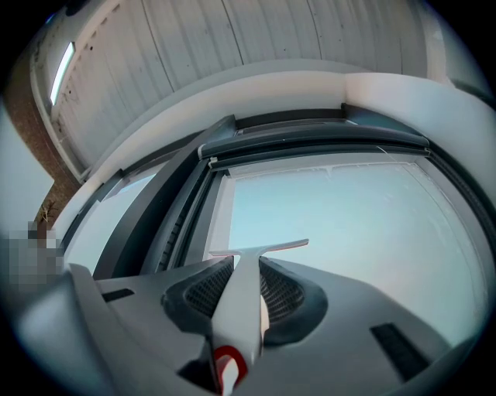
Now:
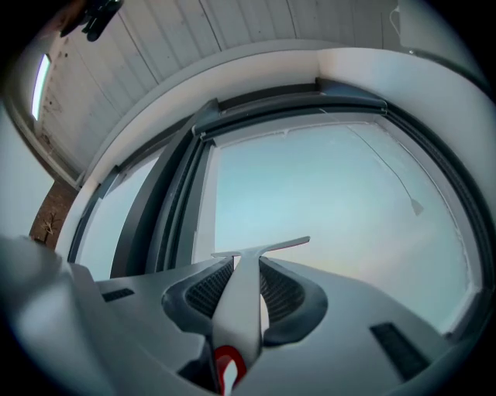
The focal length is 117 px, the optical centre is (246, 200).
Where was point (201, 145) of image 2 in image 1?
[210, 174]
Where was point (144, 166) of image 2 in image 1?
[142, 181]
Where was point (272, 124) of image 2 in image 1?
[312, 158]
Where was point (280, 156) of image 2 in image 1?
[328, 213]
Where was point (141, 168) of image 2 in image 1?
[139, 182]
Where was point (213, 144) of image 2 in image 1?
[226, 174]
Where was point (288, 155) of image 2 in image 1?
[340, 212]
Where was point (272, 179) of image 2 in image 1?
[321, 260]
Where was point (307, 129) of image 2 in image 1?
[352, 169]
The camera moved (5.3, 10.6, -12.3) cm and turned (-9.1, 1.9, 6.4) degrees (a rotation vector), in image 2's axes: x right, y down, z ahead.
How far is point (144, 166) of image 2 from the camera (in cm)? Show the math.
In image 1: (142, 181)
Lens distortion: too large to triangulate
Estimated depth ~ 65.0 cm
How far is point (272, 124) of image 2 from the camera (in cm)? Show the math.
In image 1: (312, 158)
Lens distortion: too large to triangulate
Estimated depth ~ 37.9 cm
